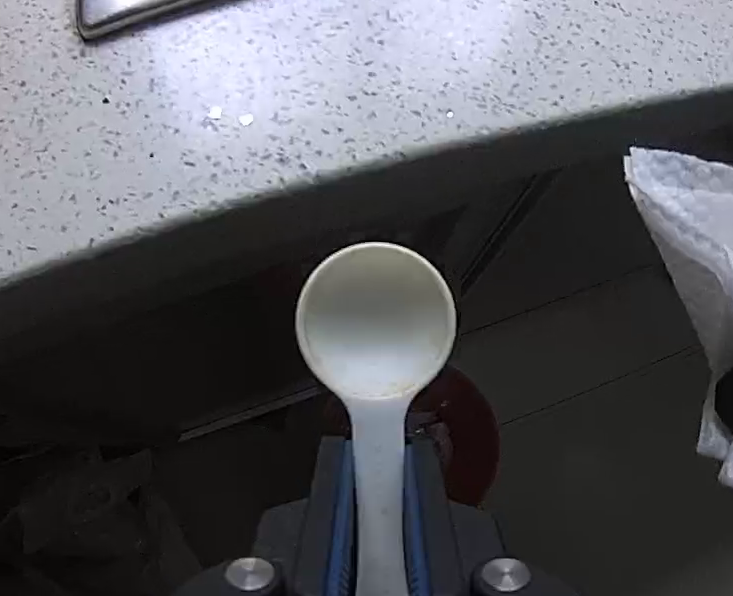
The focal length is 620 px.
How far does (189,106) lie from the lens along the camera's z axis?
0.583ft

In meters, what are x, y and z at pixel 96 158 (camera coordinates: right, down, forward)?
(-0.083, -0.043, 0.171)

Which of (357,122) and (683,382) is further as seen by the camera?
(683,382)

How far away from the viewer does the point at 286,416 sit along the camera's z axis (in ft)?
2.802

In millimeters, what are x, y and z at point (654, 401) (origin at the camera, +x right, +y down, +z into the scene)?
(468, 169, 906)

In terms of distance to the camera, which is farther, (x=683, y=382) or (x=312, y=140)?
(x=683, y=382)

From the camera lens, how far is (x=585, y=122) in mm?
193

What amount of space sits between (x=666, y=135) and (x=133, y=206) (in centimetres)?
20.5

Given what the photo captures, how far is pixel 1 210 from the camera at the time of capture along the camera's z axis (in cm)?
16.5

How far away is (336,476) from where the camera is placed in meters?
0.102

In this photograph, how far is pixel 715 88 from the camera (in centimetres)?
19.9

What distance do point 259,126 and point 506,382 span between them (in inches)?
30.69

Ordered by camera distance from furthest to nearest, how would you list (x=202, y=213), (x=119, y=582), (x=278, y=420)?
1. (x=278, y=420)
2. (x=119, y=582)
3. (x=202, y=213)

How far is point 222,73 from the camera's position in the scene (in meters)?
0.181

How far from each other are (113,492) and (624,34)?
2.148 ft

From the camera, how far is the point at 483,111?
185 mm

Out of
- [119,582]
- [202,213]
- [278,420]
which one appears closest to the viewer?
[202,213]

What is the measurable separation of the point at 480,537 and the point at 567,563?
885mm

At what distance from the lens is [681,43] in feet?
0.660

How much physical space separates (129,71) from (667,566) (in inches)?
39.82

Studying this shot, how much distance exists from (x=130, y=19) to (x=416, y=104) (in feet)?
0.338

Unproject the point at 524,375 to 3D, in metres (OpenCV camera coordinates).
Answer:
(0.240, 0.118, 0.900)

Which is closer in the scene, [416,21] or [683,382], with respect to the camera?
[416,21]
